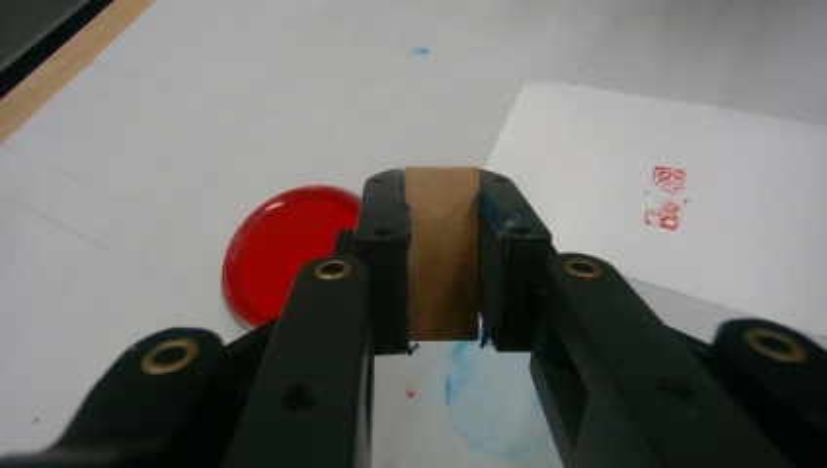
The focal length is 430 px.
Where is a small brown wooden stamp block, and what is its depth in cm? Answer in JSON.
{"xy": [443, 264], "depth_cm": 9.5}
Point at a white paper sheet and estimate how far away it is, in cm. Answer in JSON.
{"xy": [703, 234], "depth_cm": 18.0}
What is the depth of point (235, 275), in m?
0.20
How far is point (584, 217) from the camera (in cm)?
19.5
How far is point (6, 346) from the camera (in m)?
0.22
